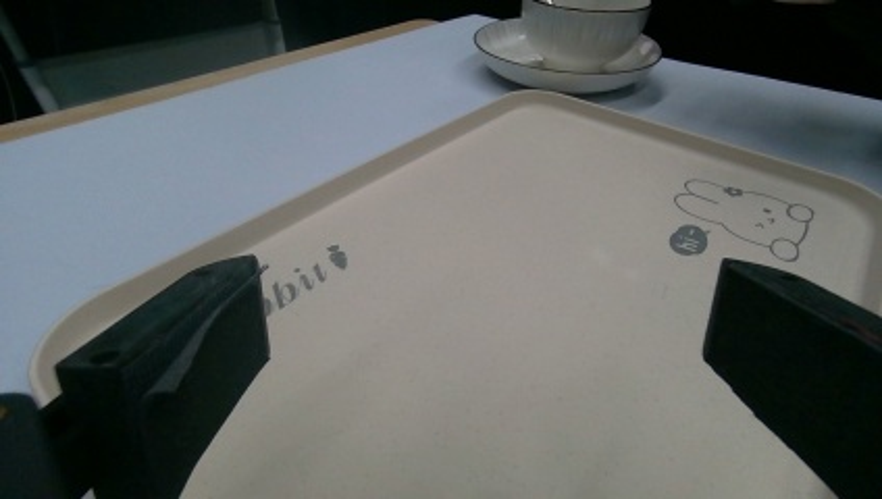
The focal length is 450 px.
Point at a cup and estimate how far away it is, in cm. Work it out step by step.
Position in the image: (583, 32)
Opposite edges: (527, 36), (639, 36)
Size in pixels = 639 - 527 = 112 px
True size ≈ 10.5 cm
Depth = focal length * true size / size in pixels = 450 * 10.5 / 112 = 42.2 cm
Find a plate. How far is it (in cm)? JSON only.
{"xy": [550, 77], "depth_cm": 41.5}
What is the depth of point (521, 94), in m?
0.407
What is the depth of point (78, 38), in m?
1.158
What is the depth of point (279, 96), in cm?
42.0
